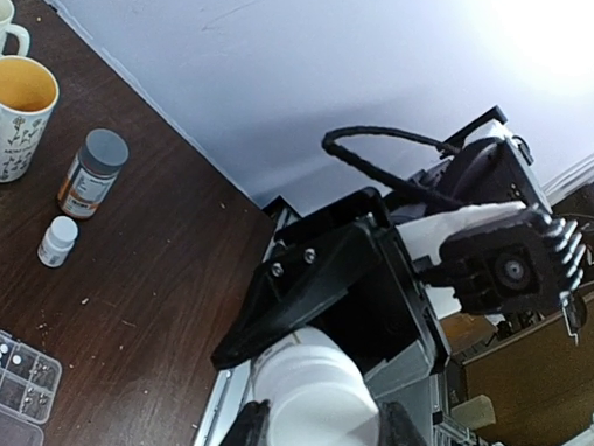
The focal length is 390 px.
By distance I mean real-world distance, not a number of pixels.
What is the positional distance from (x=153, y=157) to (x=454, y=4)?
54.1 centimetres

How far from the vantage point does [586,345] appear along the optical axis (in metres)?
2.09

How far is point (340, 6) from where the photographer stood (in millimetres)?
567

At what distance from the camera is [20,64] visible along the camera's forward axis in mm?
331

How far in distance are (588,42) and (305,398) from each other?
736mm

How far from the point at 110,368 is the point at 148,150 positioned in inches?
13.78

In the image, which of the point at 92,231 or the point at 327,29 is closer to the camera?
the point at 92,231

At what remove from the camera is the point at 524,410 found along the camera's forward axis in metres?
2.16

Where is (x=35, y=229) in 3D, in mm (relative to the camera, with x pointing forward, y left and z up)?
(380, 297, -8)

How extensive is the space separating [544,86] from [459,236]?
604mm

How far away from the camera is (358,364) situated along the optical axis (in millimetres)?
161

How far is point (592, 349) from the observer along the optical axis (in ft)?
6.66

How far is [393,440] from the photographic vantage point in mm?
74

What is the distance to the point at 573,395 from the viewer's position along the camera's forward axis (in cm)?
195.4

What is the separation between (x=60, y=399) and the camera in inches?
12.06

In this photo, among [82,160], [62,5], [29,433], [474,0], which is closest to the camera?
[29,433]

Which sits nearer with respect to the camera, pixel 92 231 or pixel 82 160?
pixel 82 160

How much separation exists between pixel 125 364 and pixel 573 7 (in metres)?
0.83

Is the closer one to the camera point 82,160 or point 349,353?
point 349,353

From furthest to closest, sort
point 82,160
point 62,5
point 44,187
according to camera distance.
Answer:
point 62,5 → point 44,187 → point 82,160

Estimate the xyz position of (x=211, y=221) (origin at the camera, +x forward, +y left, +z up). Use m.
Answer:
(0.612, 0.135, 0.003)

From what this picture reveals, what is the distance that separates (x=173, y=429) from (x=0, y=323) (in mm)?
212

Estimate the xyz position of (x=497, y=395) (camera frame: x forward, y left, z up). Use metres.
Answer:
(2.420, -1.447, -1.265)
